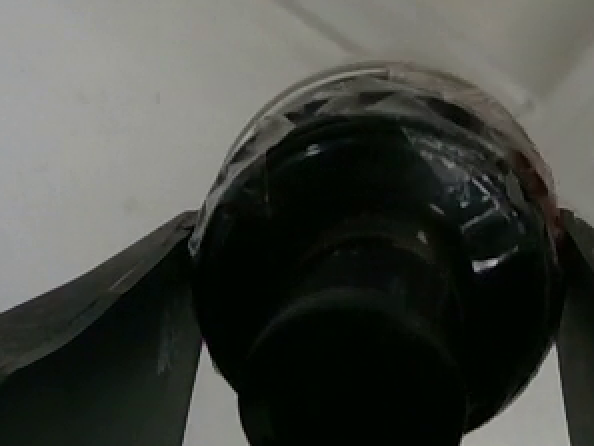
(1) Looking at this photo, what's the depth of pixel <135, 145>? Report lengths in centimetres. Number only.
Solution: 33.2
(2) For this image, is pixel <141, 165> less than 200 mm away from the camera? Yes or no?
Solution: No
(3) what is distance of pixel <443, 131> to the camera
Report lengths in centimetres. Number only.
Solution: 11.0
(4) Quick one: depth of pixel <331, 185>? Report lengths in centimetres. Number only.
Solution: 11.1
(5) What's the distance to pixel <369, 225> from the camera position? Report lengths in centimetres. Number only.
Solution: 10.8
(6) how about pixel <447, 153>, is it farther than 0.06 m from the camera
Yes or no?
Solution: Yes
